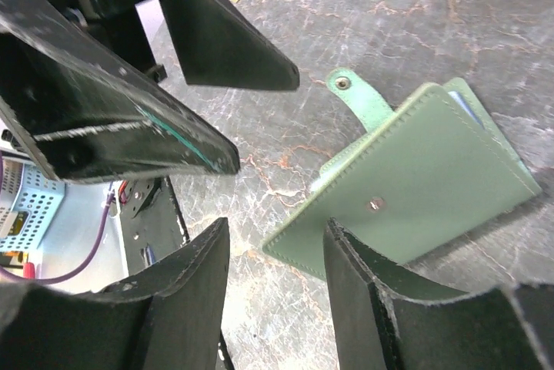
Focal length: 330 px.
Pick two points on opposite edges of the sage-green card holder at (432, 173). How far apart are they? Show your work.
Physical size ≈ 12.9 cm
Opposite edges: (288, 263), (498, 128)
Apparent size = √((498 − 288)² + (263 − 128)²) = 250 px
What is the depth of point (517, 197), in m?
0.147
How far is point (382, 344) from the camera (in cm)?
6.3
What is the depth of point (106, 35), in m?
0.163
